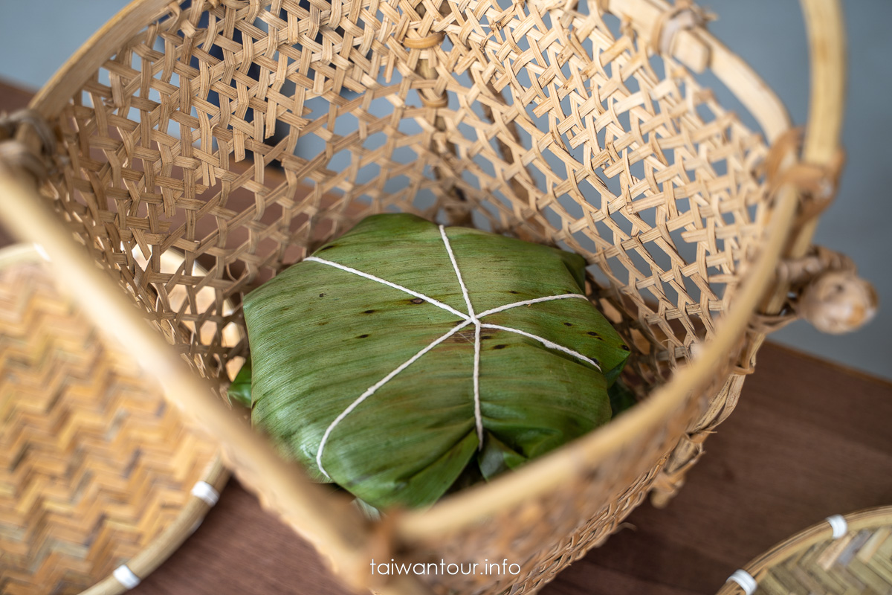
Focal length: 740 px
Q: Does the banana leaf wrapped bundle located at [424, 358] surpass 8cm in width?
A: Yep
